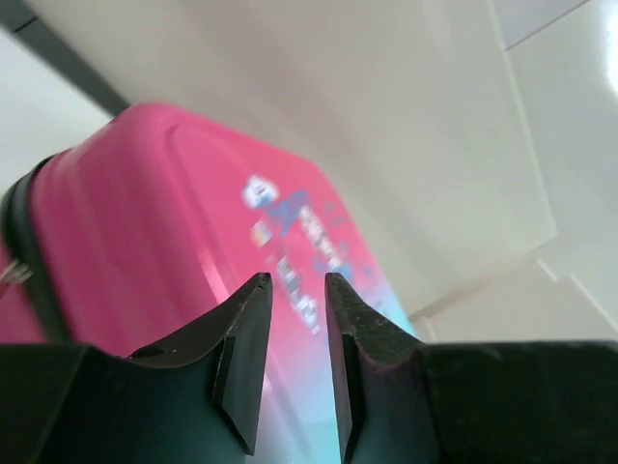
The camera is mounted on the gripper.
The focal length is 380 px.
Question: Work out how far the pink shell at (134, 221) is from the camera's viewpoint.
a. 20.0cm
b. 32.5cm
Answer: a.

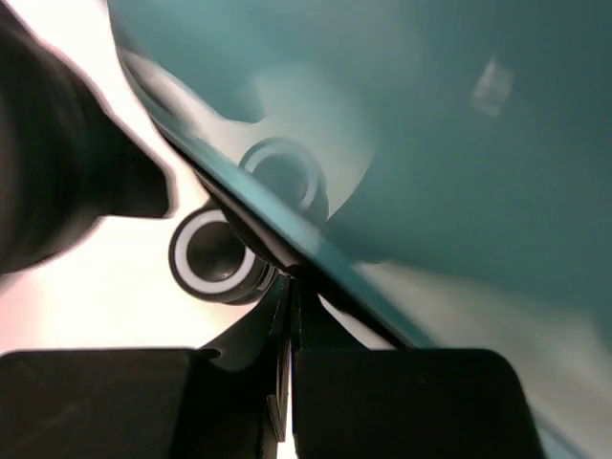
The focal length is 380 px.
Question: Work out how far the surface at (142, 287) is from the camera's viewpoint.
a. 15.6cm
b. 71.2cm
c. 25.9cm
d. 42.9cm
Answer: c.

